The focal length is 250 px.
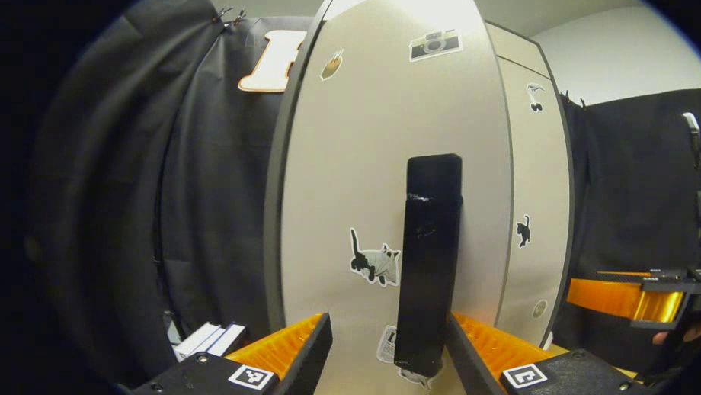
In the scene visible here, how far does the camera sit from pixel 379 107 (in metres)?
0.186

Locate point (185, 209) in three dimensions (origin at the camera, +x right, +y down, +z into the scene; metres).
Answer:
(-0.453, 0.028, 0.553)

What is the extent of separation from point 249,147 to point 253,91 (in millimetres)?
190

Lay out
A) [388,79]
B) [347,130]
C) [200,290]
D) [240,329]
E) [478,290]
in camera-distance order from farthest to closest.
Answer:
1. [200,290]
2. [240,329]
3. [347,130]
4. [388,79]
5. [478,290]

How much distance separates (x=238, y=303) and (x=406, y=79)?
705 mm

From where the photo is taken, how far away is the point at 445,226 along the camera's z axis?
121mm

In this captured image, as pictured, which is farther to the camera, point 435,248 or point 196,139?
point 196,139

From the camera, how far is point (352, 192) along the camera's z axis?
19.6 centimetres

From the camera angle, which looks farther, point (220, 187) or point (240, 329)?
point (220, 187)

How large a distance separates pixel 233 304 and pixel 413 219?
2.183ft

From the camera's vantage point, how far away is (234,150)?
59.5cm

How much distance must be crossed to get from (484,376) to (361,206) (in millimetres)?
152

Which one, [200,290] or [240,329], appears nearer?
[240,329]

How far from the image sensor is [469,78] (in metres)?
0.132

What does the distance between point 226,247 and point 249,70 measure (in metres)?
0.575

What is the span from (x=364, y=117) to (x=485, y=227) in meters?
0.139

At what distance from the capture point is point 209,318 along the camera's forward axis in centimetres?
55.2

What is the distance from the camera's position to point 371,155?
7.28 inches

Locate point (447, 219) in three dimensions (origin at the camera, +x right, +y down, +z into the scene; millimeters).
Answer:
(51, 13, 120)

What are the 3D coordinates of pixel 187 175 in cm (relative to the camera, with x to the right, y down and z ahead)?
(-44.9, -7.3, 55.8)

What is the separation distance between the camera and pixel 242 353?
84 millimetres

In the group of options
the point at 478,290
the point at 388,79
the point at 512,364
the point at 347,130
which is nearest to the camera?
the point at 512,364

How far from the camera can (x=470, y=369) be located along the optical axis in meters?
0.073
